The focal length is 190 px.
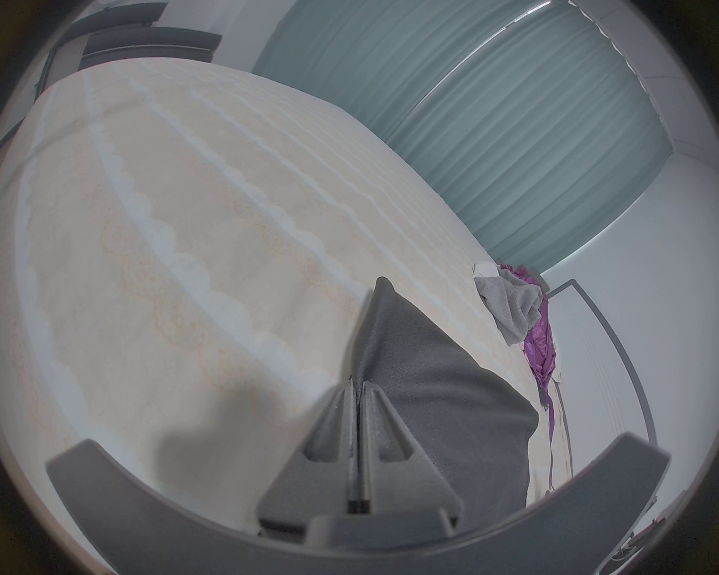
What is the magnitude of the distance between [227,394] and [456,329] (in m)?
0.221

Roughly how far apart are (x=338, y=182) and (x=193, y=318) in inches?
8.47

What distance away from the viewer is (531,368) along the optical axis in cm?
43.3

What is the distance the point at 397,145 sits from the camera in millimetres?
1236

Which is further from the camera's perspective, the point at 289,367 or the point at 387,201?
the point at 387,201

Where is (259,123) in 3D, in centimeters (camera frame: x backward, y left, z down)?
(-19.1, 13.1, -21.8)

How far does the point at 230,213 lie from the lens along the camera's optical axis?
107 millimetres

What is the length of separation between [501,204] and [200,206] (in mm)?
1715

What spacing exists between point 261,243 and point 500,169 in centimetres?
165.5

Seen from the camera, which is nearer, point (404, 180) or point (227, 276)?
point (227, 276)

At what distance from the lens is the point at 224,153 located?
0.128 m

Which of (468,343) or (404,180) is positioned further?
(404,180)

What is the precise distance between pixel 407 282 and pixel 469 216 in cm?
152.0

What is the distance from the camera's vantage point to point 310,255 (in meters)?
0.130

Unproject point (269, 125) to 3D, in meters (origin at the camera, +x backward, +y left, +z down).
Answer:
(-0.204, 0.124, -0.224)

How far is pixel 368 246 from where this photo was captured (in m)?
0.182

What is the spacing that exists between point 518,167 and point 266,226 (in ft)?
5.570

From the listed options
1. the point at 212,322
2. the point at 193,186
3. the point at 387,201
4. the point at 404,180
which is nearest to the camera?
the point at 212,322

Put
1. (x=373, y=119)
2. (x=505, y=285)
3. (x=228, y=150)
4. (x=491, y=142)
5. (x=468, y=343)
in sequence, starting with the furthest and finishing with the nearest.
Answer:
(x=373, y=119)
(x=491, y=142)
(x=505, y=285)
(x=468, y=343)
(x=228, y=150)

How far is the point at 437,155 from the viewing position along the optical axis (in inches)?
46.70

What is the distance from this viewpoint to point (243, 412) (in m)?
0.061

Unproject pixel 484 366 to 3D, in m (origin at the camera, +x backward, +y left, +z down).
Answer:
(-0.211, -0.160, 0.101)

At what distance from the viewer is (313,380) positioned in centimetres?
8.7
